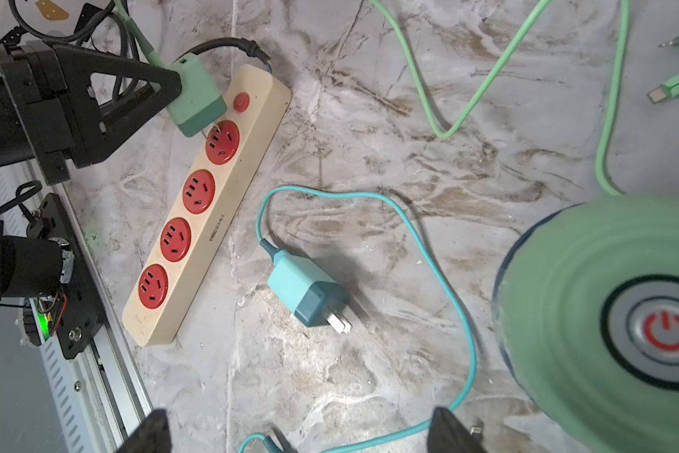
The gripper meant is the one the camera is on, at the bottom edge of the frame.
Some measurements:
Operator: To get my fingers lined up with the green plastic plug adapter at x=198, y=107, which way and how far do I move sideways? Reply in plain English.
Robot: Lining my fingers up with the green plastic plug adapter at x=198, y=107 takes a sideways move of 8.1 centimeters left.
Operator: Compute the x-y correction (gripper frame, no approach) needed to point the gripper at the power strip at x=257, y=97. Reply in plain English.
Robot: The end effector points straight at the power strip after shifting 3.8 centimeters left and 3.1 centimeters up.
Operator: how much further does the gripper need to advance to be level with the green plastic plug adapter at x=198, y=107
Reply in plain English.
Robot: Ignoring sideways offset, the green plastic plug adapter at x=198, y=107 is ahead of the fingertips along the gripper's axis by 22.8 centimeters.
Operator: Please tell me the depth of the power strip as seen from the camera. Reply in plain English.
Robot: As far as I can tell, the power strip is 30.8 centimeters from the camera.
